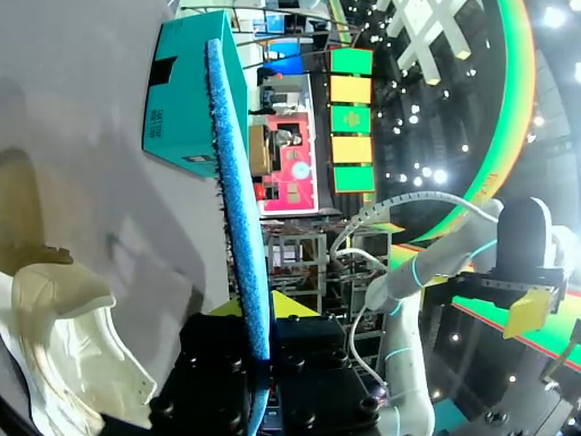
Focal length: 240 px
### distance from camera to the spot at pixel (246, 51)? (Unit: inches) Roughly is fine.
155 inches

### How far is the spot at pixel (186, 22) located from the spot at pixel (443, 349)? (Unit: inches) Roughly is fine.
235 inches

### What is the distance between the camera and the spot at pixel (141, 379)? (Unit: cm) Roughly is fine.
14 centimetres

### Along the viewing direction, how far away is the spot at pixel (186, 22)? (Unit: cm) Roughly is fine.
33 centimetres

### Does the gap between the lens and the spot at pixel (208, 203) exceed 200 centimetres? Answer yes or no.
No

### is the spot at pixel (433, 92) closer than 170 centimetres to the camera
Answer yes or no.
No

